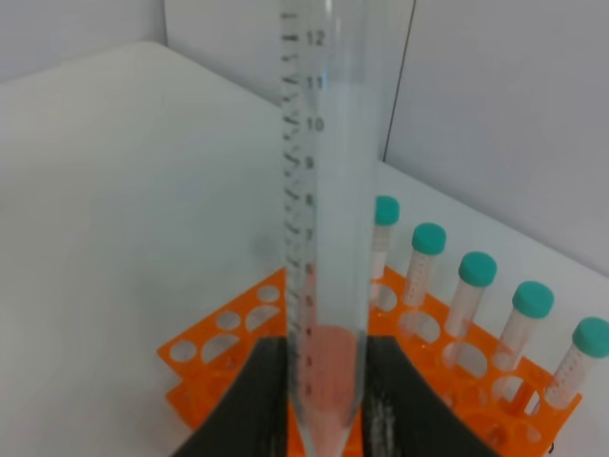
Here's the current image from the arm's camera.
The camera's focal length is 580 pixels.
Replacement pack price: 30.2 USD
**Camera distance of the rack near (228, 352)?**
40.8 cm

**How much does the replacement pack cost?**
30.2 USD

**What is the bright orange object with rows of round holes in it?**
It is a rack for holding tubes.

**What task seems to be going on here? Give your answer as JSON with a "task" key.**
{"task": "handling a clear graduated tube at an orange rack"}

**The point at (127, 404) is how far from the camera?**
39.6 cm

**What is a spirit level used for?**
A spirit level is used to check whether a surface is perfectly horizontal or vertical.

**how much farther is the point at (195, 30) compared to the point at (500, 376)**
40.6 cm

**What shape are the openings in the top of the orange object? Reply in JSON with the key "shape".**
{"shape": "round"}

